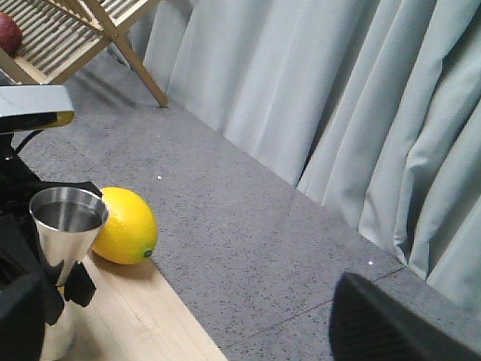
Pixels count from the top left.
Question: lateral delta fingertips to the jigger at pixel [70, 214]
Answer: Left 8 cm.

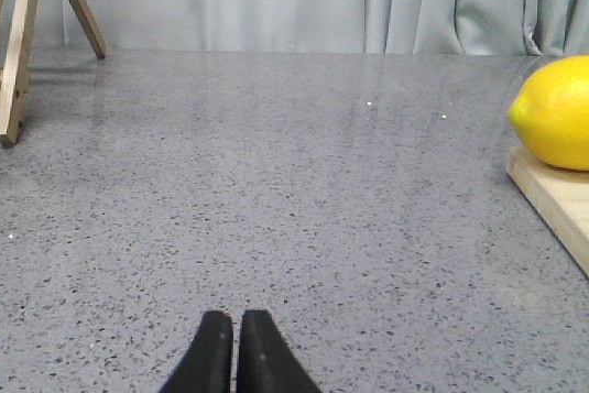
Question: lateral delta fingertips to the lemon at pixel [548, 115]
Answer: Right 17 cm.

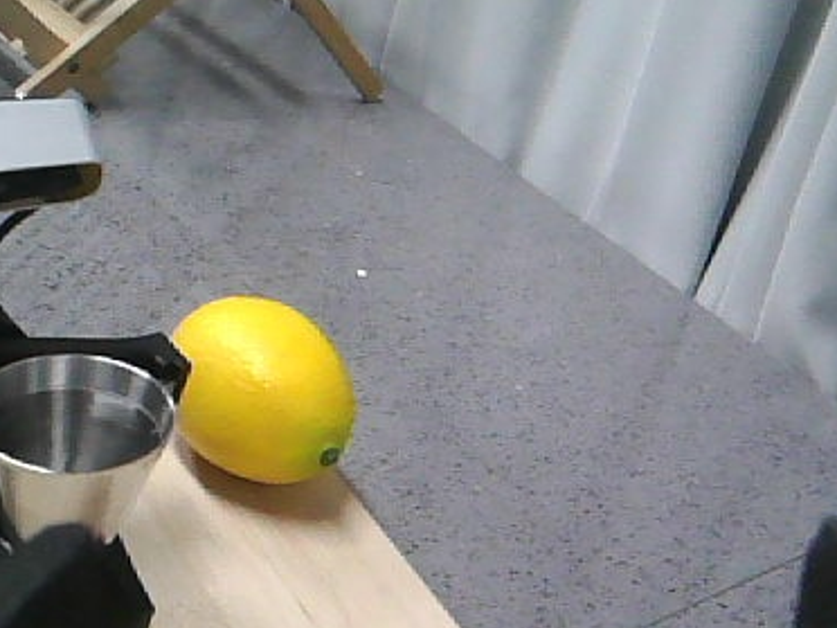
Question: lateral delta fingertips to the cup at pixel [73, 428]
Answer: Left 9 cm.

